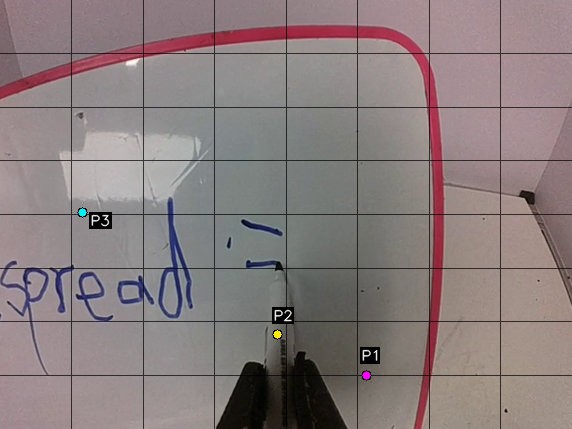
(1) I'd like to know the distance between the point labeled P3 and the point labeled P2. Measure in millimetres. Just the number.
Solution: 97
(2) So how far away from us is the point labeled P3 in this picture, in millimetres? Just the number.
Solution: 122
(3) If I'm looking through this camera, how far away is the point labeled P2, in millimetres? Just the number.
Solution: 101
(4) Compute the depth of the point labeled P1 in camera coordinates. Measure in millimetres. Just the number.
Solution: 157
